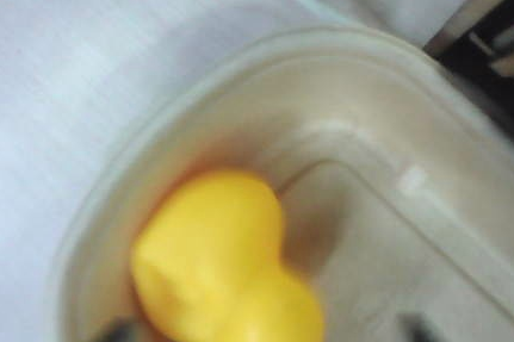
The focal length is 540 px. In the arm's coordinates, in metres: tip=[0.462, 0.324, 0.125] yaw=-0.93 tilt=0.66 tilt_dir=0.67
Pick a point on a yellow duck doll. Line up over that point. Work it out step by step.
Yellow duck doll: at (225, 274)
Spot straight below the gripper: (294, 280)
Offset right in the picture ≈ -0.016 m
Offset up in the picture ≈ 0.002 m
Picture right, in the arm's axes = (cos(yaw), sin(yaw)) = (cos(-0.93), sin(-0.93)) = (0.598, -0.802)
Picture up, in the arm's axes = (-sin(yaw), cos(yaw)) = (0.802, 0.598)
Move = offset right × picture right + offset up × picture up = -0.016 × (0.598, -0.802) + 0.002 × (0.802, 0.598) = (-0.008, 0.014) m
Goal = tip + move = (0.462, 0.324) + (-0.008, 0.014) = (0.454, 0.338) m
Length of the move = √((-0.008)² + 0.014²) = 0.016 m
Already lined up (within 0.02 m)? 0.016 < 0.02, so yes
